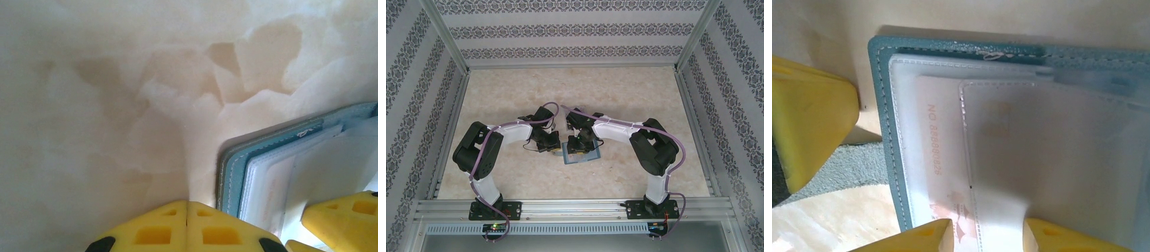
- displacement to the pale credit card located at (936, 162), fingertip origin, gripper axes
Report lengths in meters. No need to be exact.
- Left by 0.02 metres, up by 0.02 metres and forward by 0.01 metres
